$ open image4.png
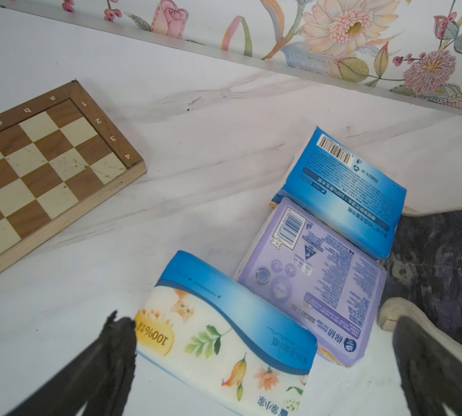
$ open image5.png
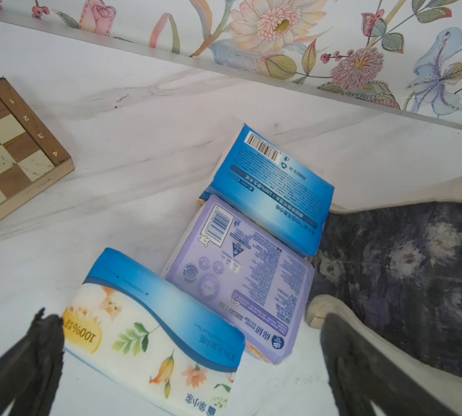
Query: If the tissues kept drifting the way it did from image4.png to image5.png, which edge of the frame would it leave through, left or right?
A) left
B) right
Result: A
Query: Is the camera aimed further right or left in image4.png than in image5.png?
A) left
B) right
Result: A
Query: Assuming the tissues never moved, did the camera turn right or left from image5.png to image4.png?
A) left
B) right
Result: A
